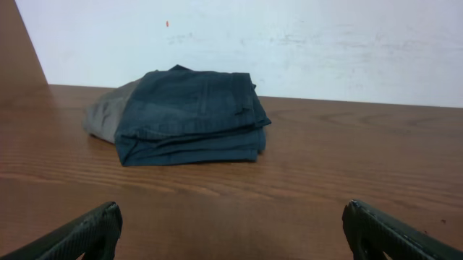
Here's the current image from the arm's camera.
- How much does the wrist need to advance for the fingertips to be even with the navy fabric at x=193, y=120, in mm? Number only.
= 279
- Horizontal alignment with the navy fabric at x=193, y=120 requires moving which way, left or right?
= left
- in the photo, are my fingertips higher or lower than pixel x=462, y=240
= higher
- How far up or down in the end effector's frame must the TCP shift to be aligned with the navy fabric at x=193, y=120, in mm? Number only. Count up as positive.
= -80
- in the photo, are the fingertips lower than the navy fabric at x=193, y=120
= yes
